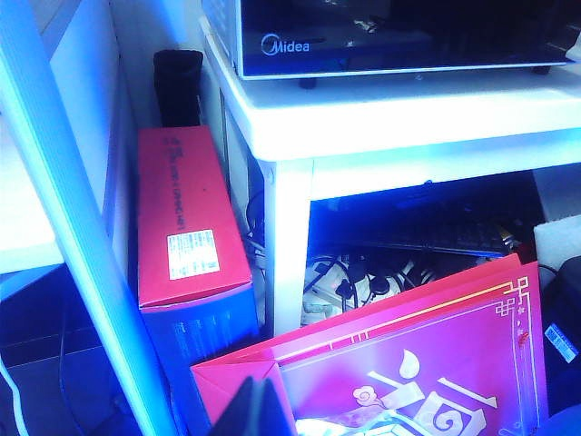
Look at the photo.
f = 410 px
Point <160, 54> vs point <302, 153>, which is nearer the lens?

point <302, 153>

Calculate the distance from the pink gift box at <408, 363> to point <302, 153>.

28.1 cm

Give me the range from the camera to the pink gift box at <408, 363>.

47.9 cm

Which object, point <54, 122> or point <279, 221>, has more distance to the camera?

point <279, 221>

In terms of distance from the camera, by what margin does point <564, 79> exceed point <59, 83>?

17.0 cm

